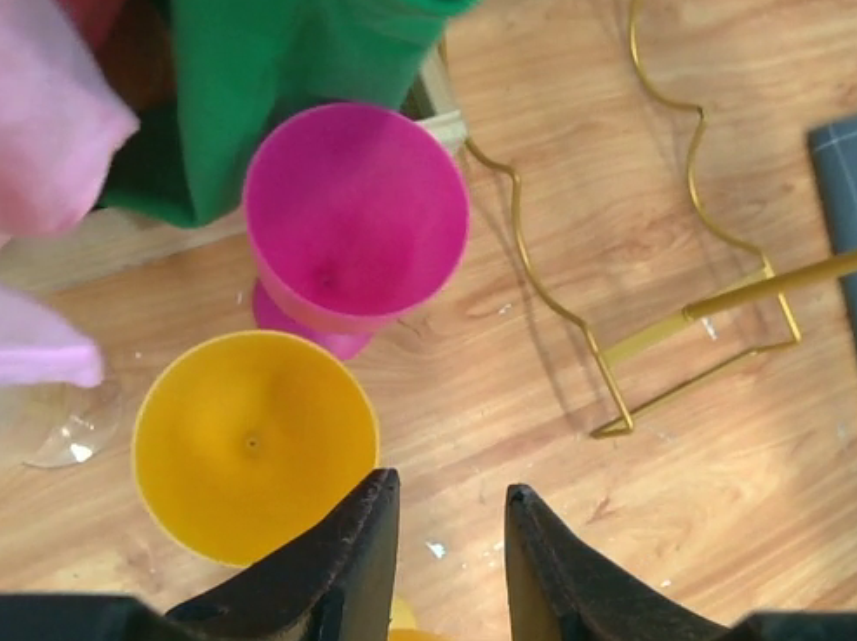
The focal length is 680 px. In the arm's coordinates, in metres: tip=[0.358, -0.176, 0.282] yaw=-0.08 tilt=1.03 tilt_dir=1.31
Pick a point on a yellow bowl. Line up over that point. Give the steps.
Yellow bowl: at (254, 436)
Where the gripper would land: (322, 490)
Error right in the picture ≈ -0.041 m
Error up in the picture ≈ 0.026 m
Picture right, in the arm's axes = (cos(yaw), sin(yaw)) = (cos(-0.08), sin(-0.08)) = (0.997, -0.080)
Picture up, in the arm's axes = (-sin(yaw), cos(yaw)) = (0.080, 0.997)
Move = error right × picture right + error up × picture up = -0.041 × (0.997, -0.080) + 0.026 × (0.080, 0.997) = (-0.039, 0.029) m
Target = tip + move = (0.358, -0.176) + (-0.039, 0.029) = (0.319, -0.147) m
Distance to move = √((-0.039)² + 0.029²) = 0.049 m
Already lined up (within 0.02 m)? 0.049 ≥ 0.02, so no
